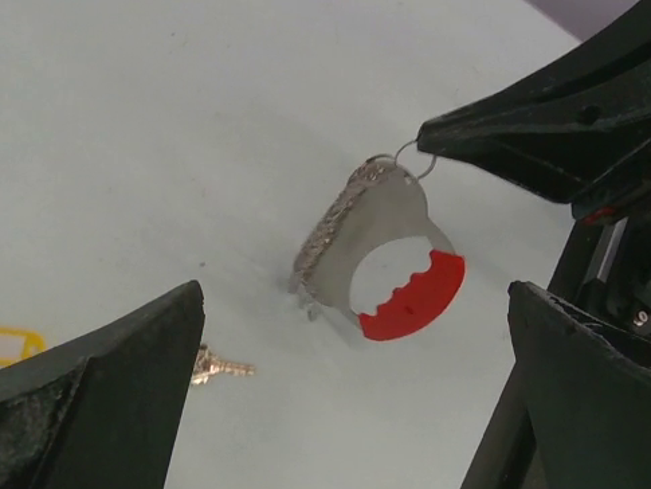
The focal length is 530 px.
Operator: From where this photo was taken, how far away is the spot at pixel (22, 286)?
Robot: 0.350 metres
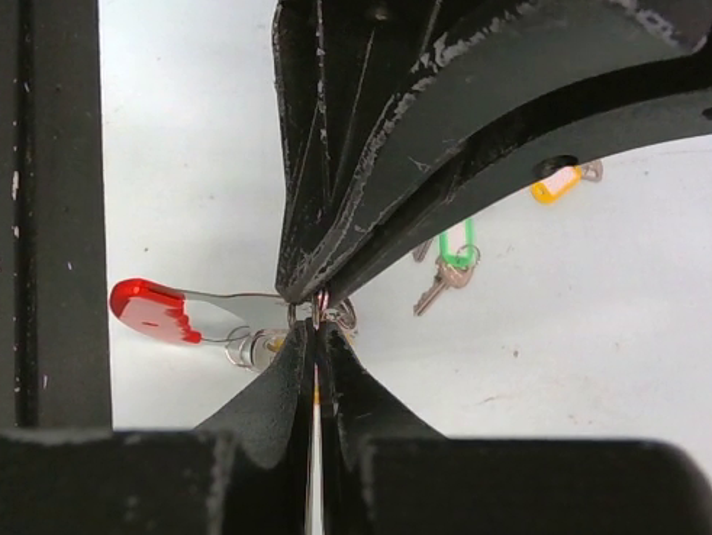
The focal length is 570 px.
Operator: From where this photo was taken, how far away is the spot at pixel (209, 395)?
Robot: 0.298 metres
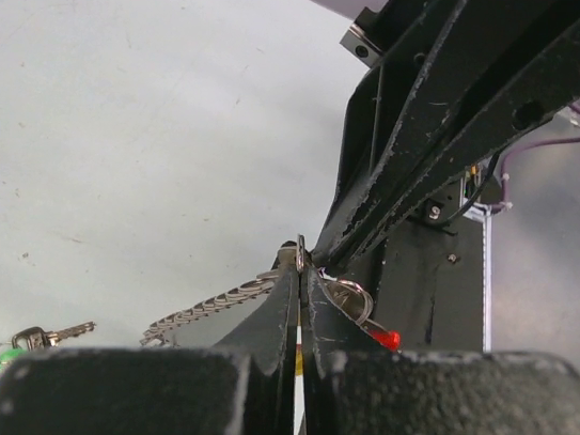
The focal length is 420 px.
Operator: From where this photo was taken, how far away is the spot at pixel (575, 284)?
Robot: 0.487 metres
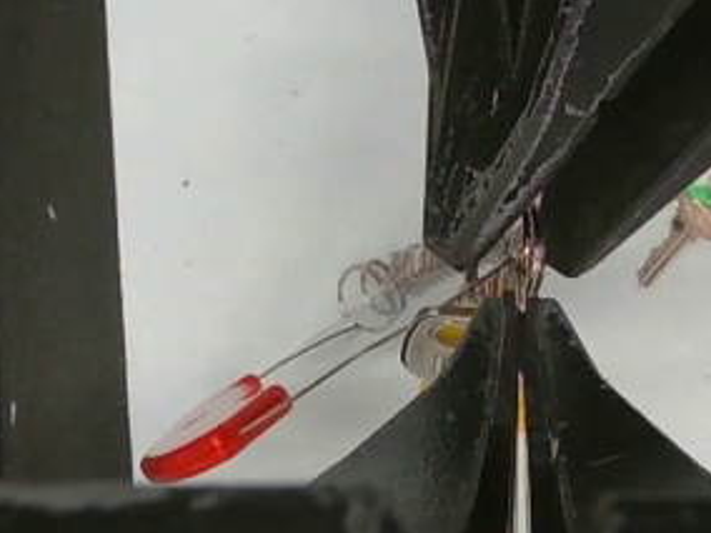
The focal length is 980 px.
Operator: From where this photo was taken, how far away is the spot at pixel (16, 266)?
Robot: 0.311 metres
